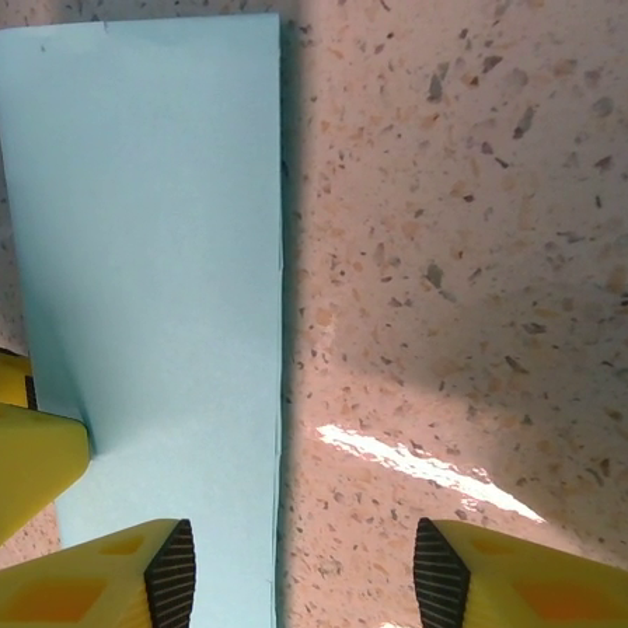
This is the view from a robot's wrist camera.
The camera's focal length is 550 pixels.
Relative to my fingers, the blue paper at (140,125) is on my left.
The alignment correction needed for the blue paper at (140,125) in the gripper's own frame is 38 mm left and 61 mm up.
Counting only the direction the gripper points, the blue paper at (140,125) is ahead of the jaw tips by 69 mm.
